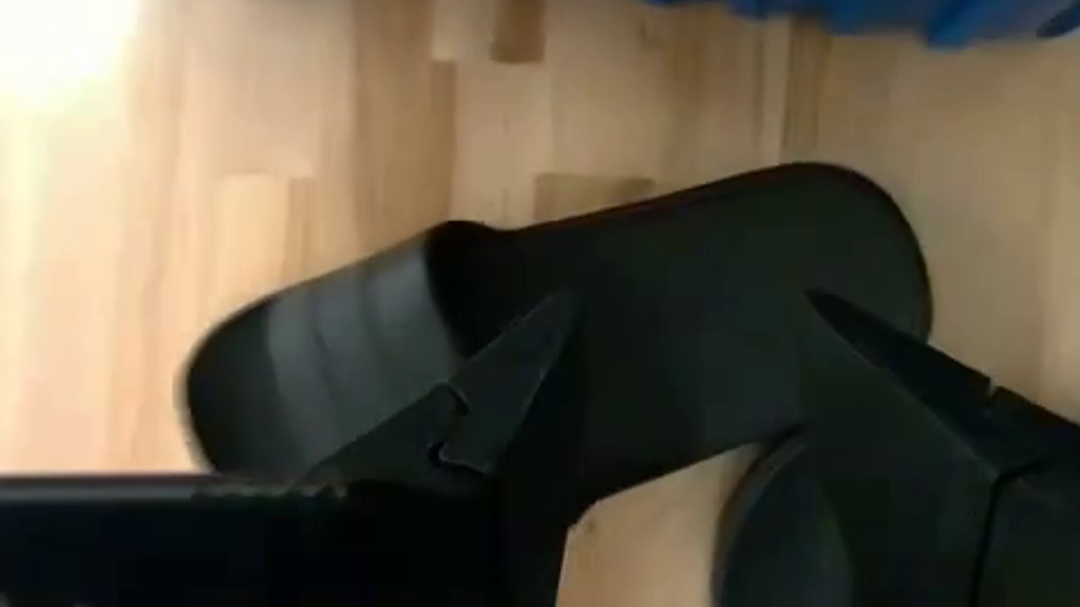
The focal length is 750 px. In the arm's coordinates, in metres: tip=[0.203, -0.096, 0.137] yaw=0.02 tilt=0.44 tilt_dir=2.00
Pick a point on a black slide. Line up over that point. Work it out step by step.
Black slide: at (685, 270)
Going straight down, the gripper lands at: (745, 279)
Offset right in the picture ~ -0.019 m
Offset up in the picture ~ 0.003 m
Picture right, in the arm's axes = (cos(yaw), sin(yaw)) = (cos(0.02), sin(0.02)) = (1.000, 0.020)
Picture up, in the arm's axes = (-sin(yaw), cos(yaw)) = (-0.020, 1.000)
Move = offset right * picture right + offset up * picture up = -0.019 * (1.000, 0.020) + 0.003 * (-0.020, 1.000) = (-0.019, 0.003) m
Target = tip + move = (0.203, -0.096) + (-0.019, 0.003) = (0.184, -0.093) m
Length of the move = sqrt((-0.019)**2 + 0.003**2) = 0.019 m
Already lined up (within 0.02 m)? 0.019 < 0.02, so yes
